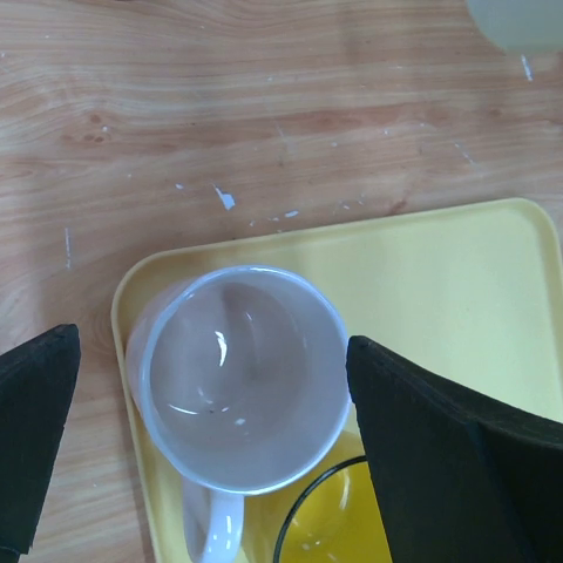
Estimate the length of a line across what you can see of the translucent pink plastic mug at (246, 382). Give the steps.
Actual size ≈ 8.7 cm
Edge pixels: (207, 273), (283, 486)
Size in pixels = √((283 - 207)² + (486 - 273)²) = 226 px
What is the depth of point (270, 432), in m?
0.209
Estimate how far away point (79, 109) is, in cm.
24.8
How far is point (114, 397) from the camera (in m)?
0.250
